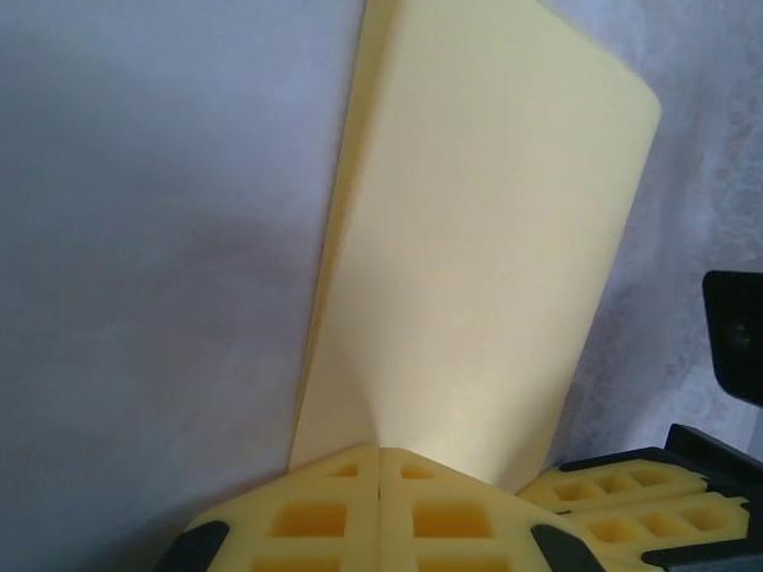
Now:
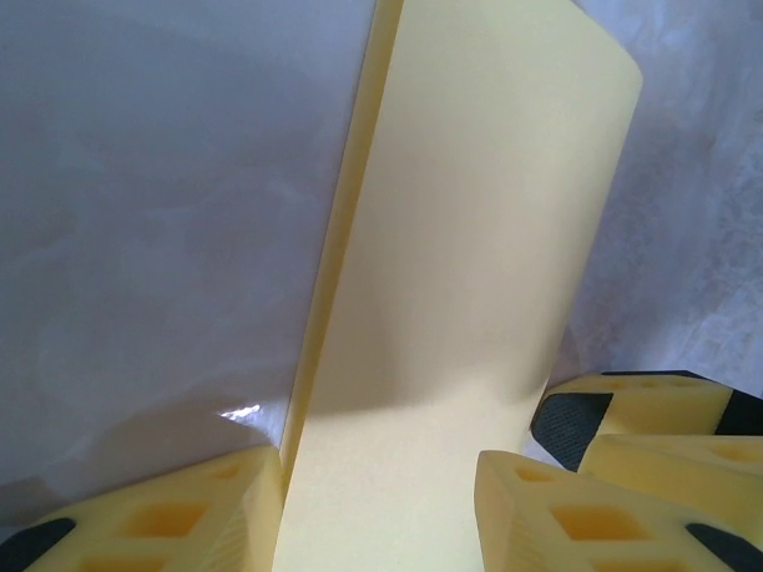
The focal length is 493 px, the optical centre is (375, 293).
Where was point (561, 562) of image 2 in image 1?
on the gripper
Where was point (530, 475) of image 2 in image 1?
on the gripper
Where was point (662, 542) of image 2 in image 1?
on the gripper
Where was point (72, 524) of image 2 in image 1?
on the gripper
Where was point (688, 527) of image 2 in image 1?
on the gripper
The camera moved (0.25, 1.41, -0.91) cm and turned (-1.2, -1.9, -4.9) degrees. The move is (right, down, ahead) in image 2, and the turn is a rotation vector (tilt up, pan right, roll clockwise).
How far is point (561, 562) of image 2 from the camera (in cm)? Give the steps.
Match in image 1: it moves with the camera, so can't triangulate
Depth by eye ≈ 5.6 cm
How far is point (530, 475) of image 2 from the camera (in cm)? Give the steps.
Match in image 1: it moves with the camera, so can't triangulate
Depth by eye ≈ 8.0 cm
